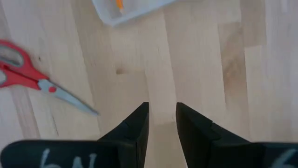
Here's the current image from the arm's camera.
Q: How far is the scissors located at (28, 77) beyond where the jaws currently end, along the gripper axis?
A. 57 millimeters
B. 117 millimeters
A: B.
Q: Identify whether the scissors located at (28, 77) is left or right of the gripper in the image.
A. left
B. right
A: A.
